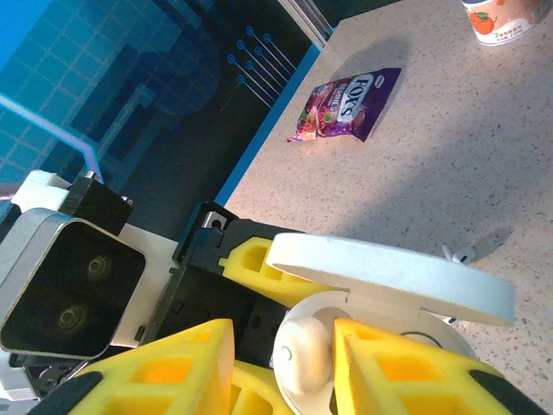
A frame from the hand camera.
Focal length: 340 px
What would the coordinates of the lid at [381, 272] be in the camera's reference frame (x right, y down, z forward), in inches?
(0.9, 0.5, 2.9)
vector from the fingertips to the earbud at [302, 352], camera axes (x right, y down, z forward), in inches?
(0.2, 0.2, 0.0)
